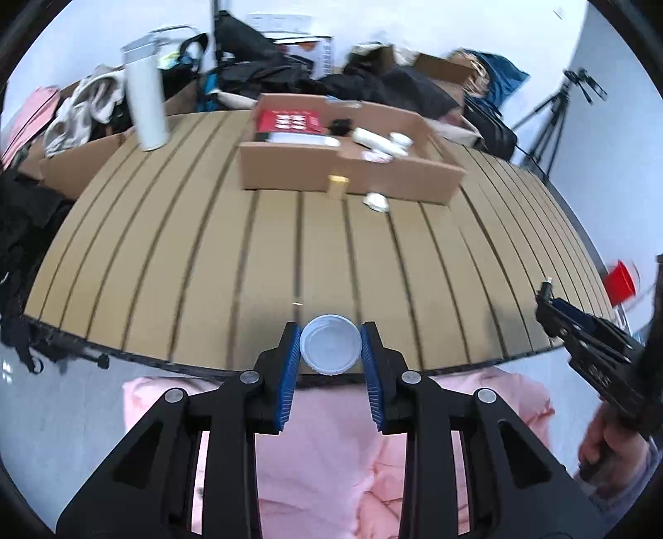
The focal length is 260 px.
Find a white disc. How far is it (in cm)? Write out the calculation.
Pixel: (376, 202)
Opposite edges: (364, 196), (388, 207)
Apparent span = √((388 − 364)² + (207 − 196)²) = 26 px
True span ≈ 3.5 cm
Distance from the camera = focal length × true span / apparent span = 260 × 3.5 / 26 = 35.0 cm
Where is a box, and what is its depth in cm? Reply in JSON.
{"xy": [290, 174], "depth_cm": 30.2}
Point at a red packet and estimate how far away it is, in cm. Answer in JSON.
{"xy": [290, 120], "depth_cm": 37.6}
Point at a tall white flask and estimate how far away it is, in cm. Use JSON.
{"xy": [145, 100], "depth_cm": 27.5}
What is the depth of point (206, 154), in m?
0.358
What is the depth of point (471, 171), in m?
0.456
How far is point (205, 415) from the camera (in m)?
0.062
